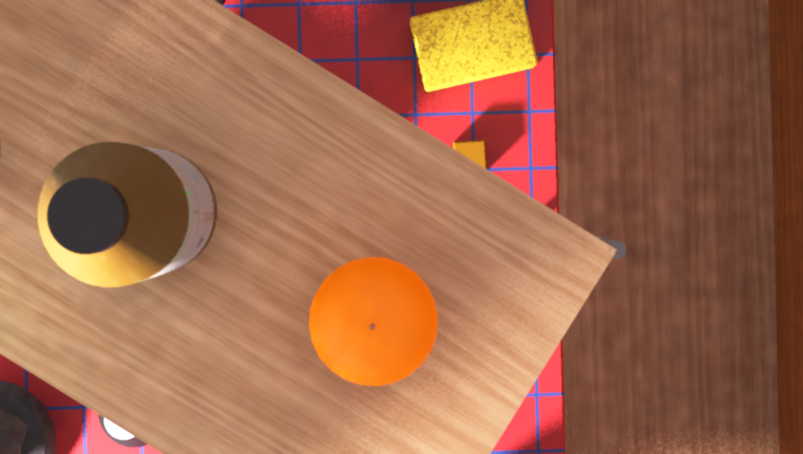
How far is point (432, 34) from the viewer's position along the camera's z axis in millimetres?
1410

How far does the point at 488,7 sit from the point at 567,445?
973 mm

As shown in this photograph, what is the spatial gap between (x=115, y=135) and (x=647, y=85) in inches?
58.09

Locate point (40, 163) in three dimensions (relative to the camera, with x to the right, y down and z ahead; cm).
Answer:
(-18.1, -3.2, 84.4)

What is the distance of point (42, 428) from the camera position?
4.653 feet

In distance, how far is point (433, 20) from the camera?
4.626 feet

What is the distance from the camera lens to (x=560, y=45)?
2235 mm

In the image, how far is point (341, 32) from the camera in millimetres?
1446

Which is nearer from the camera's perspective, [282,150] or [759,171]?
[282,150]

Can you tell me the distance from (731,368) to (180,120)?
59.94 inches

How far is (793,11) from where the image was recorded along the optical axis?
2.10 metres

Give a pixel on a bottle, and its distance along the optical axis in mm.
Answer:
(125, 213), 661 mm

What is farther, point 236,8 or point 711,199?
point 711,199

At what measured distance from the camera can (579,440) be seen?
2.25 m

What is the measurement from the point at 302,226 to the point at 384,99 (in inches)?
24.13

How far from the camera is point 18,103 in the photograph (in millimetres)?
844

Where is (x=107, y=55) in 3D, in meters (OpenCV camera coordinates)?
(-0.147, -0.086, 0.843)

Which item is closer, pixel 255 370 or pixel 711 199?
pixel 255 370
